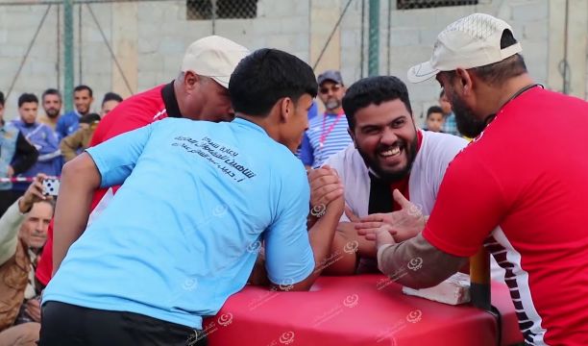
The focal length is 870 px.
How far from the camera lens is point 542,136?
241 centimetres

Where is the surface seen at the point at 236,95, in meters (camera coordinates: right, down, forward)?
(-0.18, -0.25, 2.76)

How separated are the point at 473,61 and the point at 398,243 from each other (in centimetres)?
69

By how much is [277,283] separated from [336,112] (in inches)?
198

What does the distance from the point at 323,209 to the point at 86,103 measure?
26.9ft

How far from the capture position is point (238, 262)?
8.57 ft

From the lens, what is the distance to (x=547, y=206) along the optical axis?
2.38 metres

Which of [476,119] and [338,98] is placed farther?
[338,98]

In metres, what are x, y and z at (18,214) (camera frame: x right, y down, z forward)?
(-1.57, 0.24, 4.96)

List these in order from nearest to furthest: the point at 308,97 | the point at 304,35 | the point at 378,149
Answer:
the point at 308,97, the point at 378,149, the point at 304,35

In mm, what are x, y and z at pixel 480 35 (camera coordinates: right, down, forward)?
(562, -415, 2621)

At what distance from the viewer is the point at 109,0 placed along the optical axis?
12.2 metres

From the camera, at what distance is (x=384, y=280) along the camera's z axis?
3.04 metres

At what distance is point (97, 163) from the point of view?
2.67 meters

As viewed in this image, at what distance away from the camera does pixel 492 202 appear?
7.84 ft

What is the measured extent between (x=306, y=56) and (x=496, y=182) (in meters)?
9.66

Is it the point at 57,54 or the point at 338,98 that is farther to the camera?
the point at 57,54

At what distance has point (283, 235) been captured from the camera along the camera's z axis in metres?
2.62

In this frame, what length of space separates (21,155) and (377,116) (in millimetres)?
6295

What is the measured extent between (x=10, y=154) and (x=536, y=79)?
6188 mm

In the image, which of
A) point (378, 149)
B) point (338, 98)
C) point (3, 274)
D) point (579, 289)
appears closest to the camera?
point (579, 289)

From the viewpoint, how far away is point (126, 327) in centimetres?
235

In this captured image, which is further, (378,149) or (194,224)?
(378,149)
